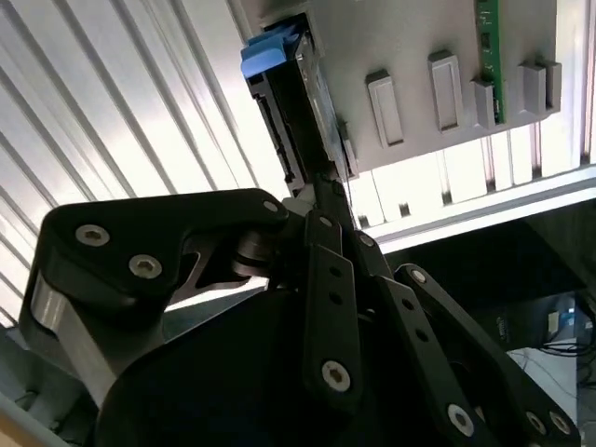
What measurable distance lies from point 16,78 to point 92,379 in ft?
1.073

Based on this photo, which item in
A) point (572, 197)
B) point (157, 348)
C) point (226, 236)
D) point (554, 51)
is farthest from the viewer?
point (572, 197)

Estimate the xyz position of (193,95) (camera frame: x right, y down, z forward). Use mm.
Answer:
(-84, -102, 298)

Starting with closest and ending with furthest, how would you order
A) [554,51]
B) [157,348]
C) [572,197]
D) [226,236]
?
1. [157,348]
2. [226,236]
3. [554,51]
4. [572,197]

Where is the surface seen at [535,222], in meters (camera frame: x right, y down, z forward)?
(0.827, 0.002, 1.269)

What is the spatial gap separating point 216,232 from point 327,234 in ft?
0.117

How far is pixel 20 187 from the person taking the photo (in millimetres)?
347

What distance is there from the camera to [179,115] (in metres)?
0.307

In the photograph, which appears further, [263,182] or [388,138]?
[263,182]

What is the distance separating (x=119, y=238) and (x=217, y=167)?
26.1cm

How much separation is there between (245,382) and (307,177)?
0.363ft

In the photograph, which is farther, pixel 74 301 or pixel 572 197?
pixel 572 197

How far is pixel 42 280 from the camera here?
0.075m

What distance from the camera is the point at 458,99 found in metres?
0.276

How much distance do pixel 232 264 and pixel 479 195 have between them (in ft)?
0.973

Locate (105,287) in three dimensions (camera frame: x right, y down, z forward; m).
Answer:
(-0.036, 0.012, 0.069)

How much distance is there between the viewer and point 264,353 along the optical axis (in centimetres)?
7.2

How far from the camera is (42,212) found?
361 mm

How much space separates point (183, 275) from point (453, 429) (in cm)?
7.0

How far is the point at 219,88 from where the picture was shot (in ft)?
0.966

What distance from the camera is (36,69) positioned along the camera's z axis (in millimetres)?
290

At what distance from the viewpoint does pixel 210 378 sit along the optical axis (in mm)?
63

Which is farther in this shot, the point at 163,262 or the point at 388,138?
the point at 388,138
